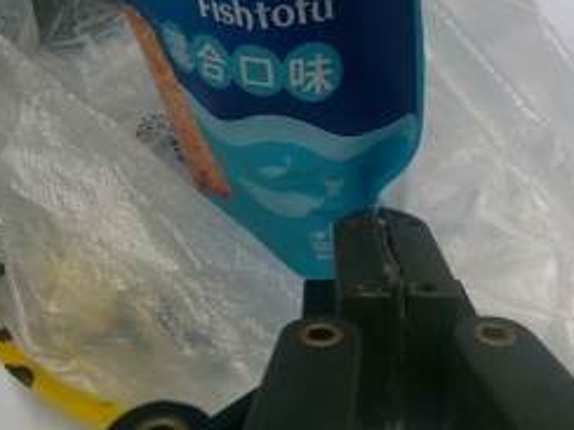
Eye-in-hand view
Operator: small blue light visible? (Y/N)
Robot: N
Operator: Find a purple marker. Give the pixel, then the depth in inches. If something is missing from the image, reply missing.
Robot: missing
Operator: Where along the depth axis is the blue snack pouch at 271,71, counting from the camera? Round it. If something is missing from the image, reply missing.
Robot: 5 inches
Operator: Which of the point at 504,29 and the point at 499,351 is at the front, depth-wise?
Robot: the point at 499,351
